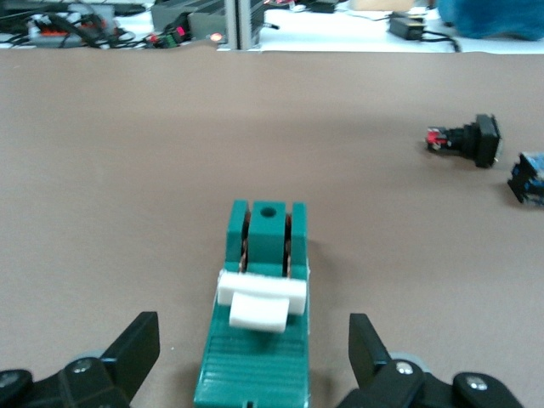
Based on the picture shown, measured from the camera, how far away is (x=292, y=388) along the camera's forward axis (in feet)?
0.41

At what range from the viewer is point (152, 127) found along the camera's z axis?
14.36 inches

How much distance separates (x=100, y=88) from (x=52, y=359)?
408 mm

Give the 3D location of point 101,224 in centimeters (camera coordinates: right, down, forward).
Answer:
(-12.6, 1.3, 23.9)

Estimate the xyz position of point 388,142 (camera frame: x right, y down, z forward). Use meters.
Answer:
(0.120, -0.069, 0.345)

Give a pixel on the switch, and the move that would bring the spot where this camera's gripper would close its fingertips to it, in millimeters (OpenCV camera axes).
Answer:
(256, 358), offset (3, -1, -31)

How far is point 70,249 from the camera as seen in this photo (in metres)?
0.22

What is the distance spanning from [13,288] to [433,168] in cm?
33.4

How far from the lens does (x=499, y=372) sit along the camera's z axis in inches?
6.27

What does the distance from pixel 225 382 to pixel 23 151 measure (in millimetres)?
323

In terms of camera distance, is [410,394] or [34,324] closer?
[410,394]

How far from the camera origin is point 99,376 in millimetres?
101

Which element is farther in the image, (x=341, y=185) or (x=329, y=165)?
(x=329, y=165)

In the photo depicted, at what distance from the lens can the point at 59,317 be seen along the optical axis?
0.588 ft

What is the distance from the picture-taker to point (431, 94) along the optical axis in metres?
0.46

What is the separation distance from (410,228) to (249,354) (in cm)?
15.9

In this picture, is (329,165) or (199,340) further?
(329,165)

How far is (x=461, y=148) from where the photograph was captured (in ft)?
1.04
